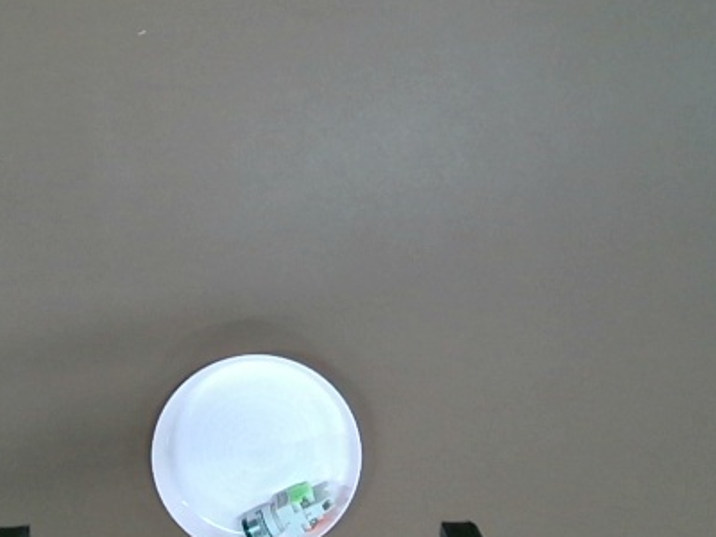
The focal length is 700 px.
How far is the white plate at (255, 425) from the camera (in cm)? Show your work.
True size ~ 18.4 cm
Edges: (153, 456), (360, 456)
Apparent size = 360 - 153 = 207 px
Distance = focal length * true size / apparent size = 700 * 18.4 / 207 = 62.2 cm
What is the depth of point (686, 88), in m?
0.603
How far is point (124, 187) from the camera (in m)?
0.603
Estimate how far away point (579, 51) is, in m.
0.598
